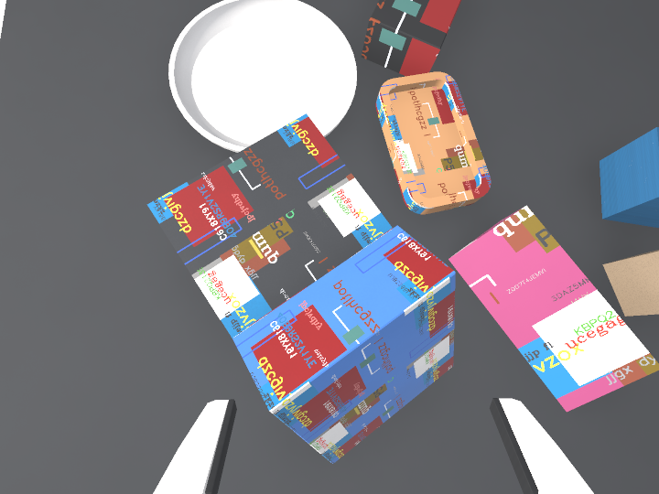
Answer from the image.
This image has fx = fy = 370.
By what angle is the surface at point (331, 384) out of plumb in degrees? 32
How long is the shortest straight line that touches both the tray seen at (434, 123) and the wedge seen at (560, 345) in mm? 22
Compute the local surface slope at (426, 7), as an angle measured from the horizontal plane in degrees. 0
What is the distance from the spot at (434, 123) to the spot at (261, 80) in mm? 137
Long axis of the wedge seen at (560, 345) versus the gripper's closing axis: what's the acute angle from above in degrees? 55
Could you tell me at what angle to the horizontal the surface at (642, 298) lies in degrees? 90
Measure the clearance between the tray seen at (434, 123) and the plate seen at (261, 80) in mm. 18
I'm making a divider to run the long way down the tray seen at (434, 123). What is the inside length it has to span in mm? 92
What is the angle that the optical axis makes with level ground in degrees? 76
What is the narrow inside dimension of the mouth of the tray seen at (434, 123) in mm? 48
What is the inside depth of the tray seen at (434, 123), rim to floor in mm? 8
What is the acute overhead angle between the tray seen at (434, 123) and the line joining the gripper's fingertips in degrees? 77
